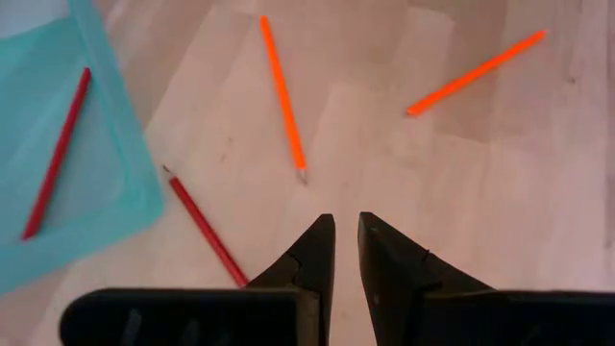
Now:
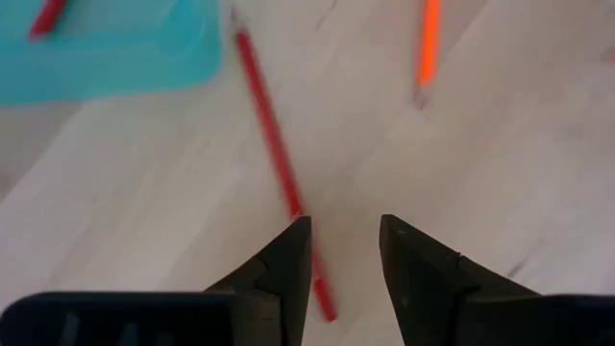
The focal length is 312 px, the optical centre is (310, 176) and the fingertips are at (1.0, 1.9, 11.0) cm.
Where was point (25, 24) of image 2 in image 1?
[18, 232]
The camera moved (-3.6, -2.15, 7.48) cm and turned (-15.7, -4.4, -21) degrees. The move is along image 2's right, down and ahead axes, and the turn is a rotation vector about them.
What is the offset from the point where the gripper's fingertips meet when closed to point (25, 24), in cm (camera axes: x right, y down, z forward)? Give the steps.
Match in image 1: (18, 232)
Lens distortion: small
Corrected for the turn = (18, 232) rotated by (15.7, 4.4, 21) degrees = (66, 46)
Disparity in x = 66 − 25 = 41 px
Pixels from centre = 66 − 310 = -244 px
Depth = (focal length × move right − pixels from centre × move ahead) ÷ disparity = (312 × (-3.6) − (-244) × 7.48) ÷ 41 = (-1123.2 − (-1825.12)) ÷ 41 = 701.92 ÷ 41 = 17.1 cm
Right of the camera ≈ -15.8 cm
Down from the camera ≈ -8.4 cm
Offset = (right, down, depth) − fingertips = (-15.8, -8.4, 17.1) − (1.0, 1.9, 11.0) = (-16.8, -10.3, 6.1) cm
If I closed now, would that point be between the fingertips? no
